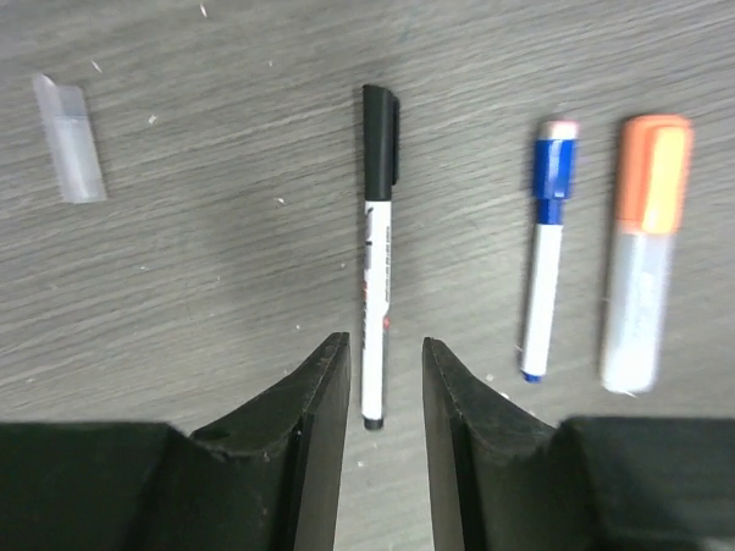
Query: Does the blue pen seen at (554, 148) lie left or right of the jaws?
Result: With the gripper as reference, the blue pen seen at (554, 148) sits to the right.
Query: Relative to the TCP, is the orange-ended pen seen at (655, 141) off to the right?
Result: Yes
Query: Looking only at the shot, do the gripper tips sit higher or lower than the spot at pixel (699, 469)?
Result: The gripper tips are higher in the shot.
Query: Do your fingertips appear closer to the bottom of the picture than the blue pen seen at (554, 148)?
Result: Yes.
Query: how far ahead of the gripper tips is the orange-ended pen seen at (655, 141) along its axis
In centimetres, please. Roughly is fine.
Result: Along the tool axis, the orange-ended pen seen at (655, 141) sits beyond the tool tip by 8 cm.
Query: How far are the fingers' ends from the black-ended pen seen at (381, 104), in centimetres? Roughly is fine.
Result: The separation between the fingertips and the black-ended pen seen at (381, 104) measures 9 cm.
